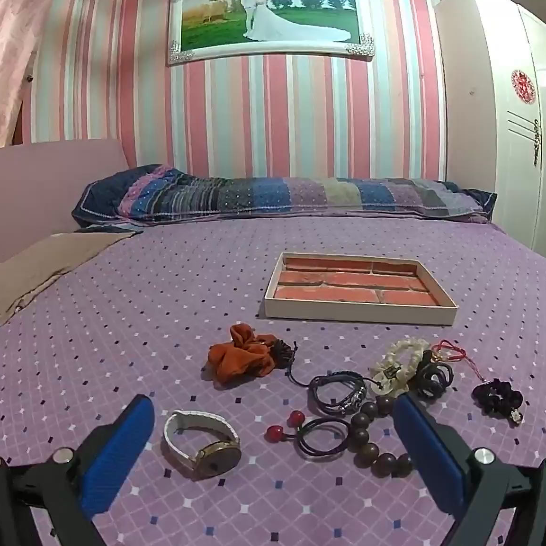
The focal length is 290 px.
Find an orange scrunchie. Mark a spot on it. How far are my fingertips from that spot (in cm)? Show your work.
Where the fingertips would meet: pixel (271, 384), depth ≈ 13.1 cm
Orange scrunchie: pixel (248, 352), depth ≈ 33.6 cm
Ahead = object depth − fingertip depth = 33.6 − 13.1 = 20.5 cm
Right of the fingertips ≈ -2.7 cm
Down from the fingertips ≈ 1.6 cm
Distance = √(ahead² + right² + down²) = √(20.5² + (-2.7)² + 1.6²) = 20.7 cm
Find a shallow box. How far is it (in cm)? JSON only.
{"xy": [327, 287], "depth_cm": 58.3}
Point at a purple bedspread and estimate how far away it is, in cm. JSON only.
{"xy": [290, 533], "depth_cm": 18.6}
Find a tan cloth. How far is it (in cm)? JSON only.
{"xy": [51, 264], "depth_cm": 74.7}
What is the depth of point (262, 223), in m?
1.137
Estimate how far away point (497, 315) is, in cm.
46.0
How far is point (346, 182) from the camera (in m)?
1.308
